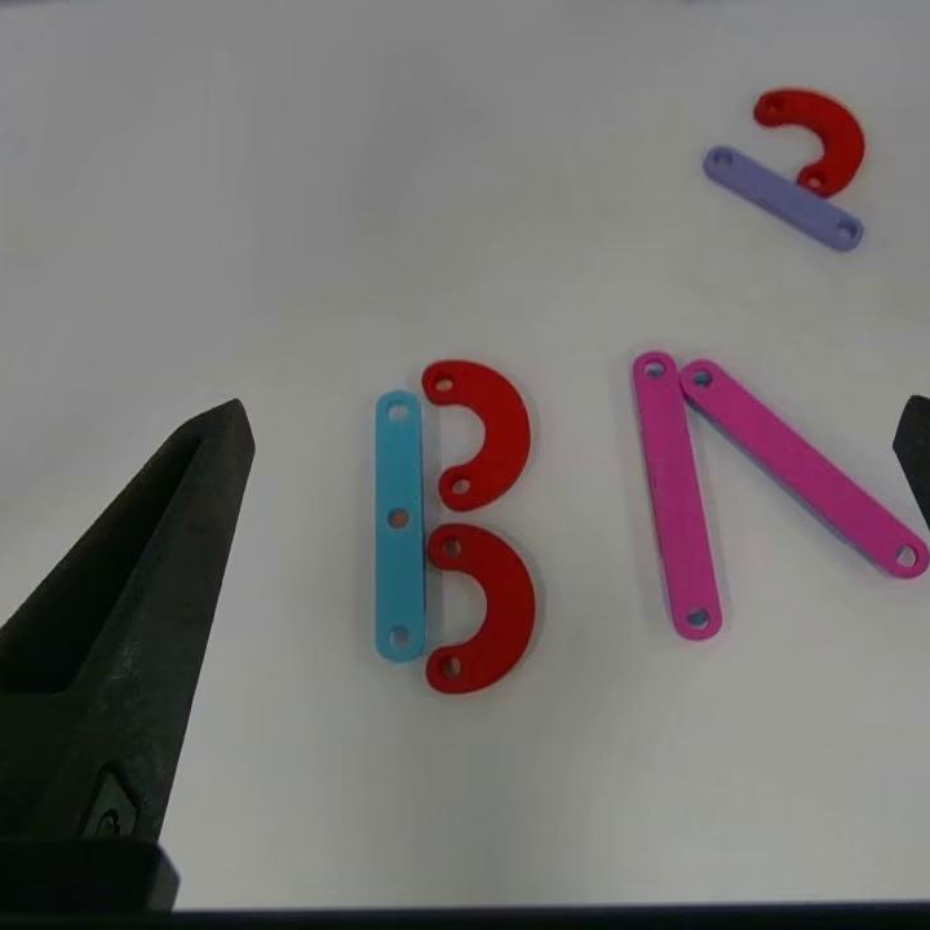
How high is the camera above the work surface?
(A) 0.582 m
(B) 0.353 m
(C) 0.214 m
(B) 0.353 m
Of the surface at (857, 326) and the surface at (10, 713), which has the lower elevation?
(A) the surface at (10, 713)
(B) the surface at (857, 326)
(B) the surface at (857, 326)
